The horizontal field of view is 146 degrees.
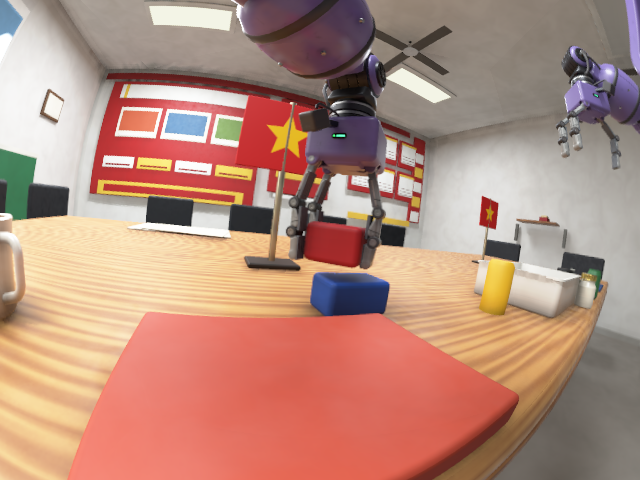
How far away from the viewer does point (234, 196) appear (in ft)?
12.45

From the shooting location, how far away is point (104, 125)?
9.037ft

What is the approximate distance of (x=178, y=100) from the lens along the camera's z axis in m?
3.21

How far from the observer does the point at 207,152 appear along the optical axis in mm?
3549

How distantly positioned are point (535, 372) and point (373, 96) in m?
0.38

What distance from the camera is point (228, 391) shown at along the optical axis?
10.8 cm

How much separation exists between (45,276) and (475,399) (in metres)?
0.51

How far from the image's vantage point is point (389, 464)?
7.1 cm

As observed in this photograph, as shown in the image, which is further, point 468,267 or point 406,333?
point 468,267

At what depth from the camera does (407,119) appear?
460.1 centimetres

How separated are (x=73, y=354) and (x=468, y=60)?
12.568 ft

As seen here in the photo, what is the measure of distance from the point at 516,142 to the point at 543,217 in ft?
5.16

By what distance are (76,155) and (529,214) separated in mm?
7509

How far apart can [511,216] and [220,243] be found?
14.759ft

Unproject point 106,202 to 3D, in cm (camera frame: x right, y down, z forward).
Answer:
(-349.0, -61.3, 304.7)

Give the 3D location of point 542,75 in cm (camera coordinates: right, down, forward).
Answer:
(289.7, -214.2, 184.0)

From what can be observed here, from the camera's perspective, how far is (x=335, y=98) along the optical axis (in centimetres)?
29.1

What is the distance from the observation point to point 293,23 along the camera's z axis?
152 mm

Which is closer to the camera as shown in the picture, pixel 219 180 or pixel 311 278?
pixel 311 278

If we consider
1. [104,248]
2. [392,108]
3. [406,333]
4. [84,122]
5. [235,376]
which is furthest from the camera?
[392,108]

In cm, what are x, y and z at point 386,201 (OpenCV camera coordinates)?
(137.2, -79.4, 503.3)

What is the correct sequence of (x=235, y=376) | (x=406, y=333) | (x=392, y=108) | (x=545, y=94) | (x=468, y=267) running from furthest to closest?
(x=392, y=108), (x=545, y=94), (x=468, y=267), (x=406, y=333), (x=235, y=376)

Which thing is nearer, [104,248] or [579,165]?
[104,248]
